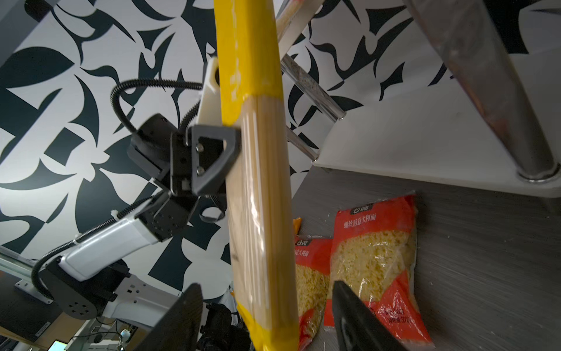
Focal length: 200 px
In the depth comparison of pixel (302, 185) and pixel (272, 237), the closer one is pixel (272, 237).
Depth comparison of pixel (335, 305) and pixel (218, 144): the farther is pixel (218, 144).
From the viewpoint of this photo, pixel (209, 244) is 76.0 cm away.
The estimated depth of pixel (415, 50) from the camera is 47.8 cm.
The real-world distance between pixel (415, 50) and pixel (302, 185) is approximately 48.5 cm.
The z-distance from the camera to pixel (116, 239) is 32.6 cm.
